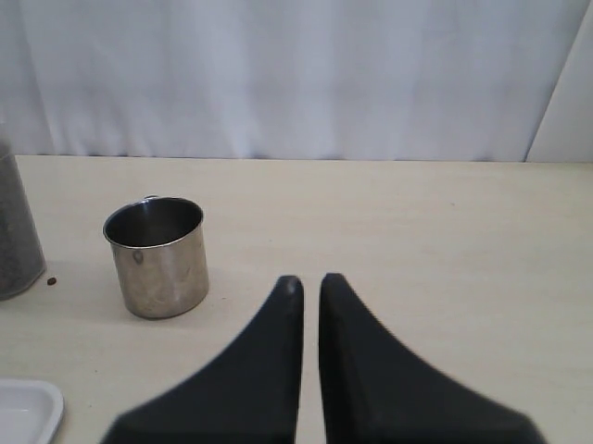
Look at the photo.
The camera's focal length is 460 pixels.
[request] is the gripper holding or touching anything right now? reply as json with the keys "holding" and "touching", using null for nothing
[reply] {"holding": null, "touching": null}
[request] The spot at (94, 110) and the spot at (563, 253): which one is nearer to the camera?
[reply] Comparing how far the spot at (94, 110) and the spot at (563, 253) are from the camera, the nearer is the spot at (563, 253).
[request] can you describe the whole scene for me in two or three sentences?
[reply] a dark two-fingered gripper points out over a light wood-look table with a pale, whitish backdrop behind it. on the left there's a shiny metal cup, part of another grey metallic object at the edge, and the corner of a white tray-like item in the foreground. the right side of the table is mostly empty.
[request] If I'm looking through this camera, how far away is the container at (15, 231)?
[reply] The camera depth at the container at (15, 231) is 16.2 in.
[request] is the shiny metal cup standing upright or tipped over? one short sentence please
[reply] it's standing upright on the table.
